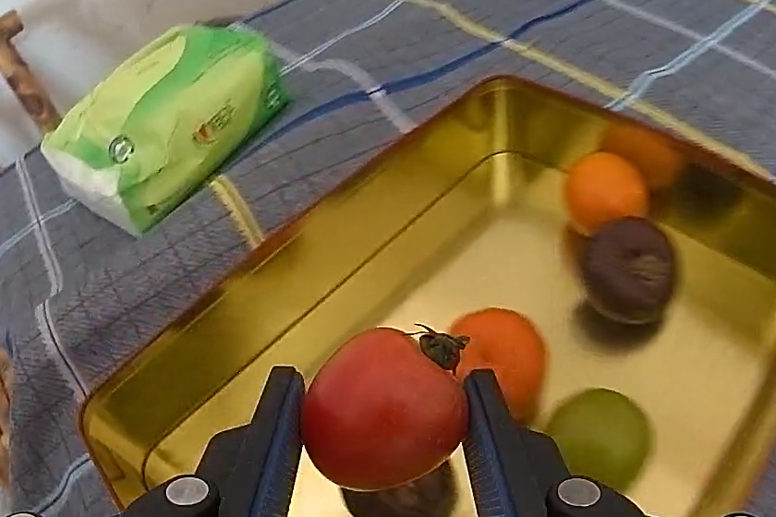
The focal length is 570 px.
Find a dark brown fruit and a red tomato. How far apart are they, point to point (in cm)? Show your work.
Dark brown fruit: at (631, 270), depth ≈ 19.7 cm
Red tomato: at (384, 415), depth ≈ 10.2 cm
Gap in the image plane ≈ 9.5 cm
Depth gap = 19.7 − 10.2 = 9.5 cm
Total distance = √(gap in the image plane² + depth gap²) = √(9.5² + 9.5²) = 13.4 cm
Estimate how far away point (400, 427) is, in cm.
10.2
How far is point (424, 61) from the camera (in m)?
0.361
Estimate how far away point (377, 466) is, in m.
0.103
